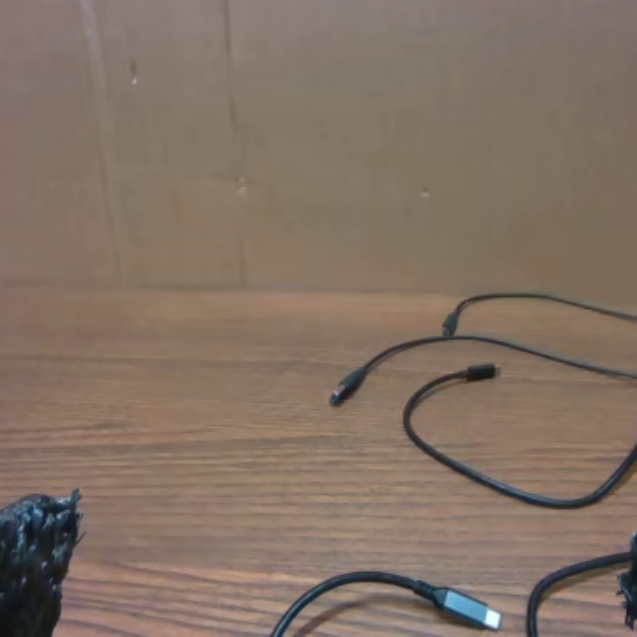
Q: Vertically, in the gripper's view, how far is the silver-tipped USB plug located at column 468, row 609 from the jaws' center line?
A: Down: 17.4cm
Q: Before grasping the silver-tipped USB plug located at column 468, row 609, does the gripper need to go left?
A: No
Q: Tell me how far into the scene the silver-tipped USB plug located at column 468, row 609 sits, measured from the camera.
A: 27.7cm
